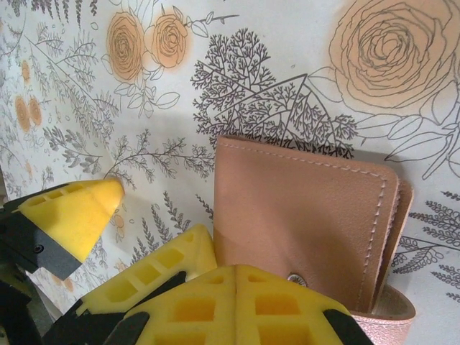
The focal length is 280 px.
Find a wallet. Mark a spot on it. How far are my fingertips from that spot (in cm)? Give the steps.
Where the fingertips would meet: at (235, 279), depth: about 9.3 cm
Wallet: at (318, 219), depth: about 10.2 cm
Ahead = object depth - fingertip depth = 10.2 - 9.3 = 0.9 cm
Right of the fingertips: about 3.0 cm
Down from the fingertips: about -1.8 cm
Distance = sqrt(ahead^2 + right^2 + down^2) = sqrt(0.9^2 + 3.0^2 + (-1.8)^2) = 3.6 cm
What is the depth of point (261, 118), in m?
0.122
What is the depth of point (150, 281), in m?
0.109
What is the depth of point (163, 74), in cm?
15.5
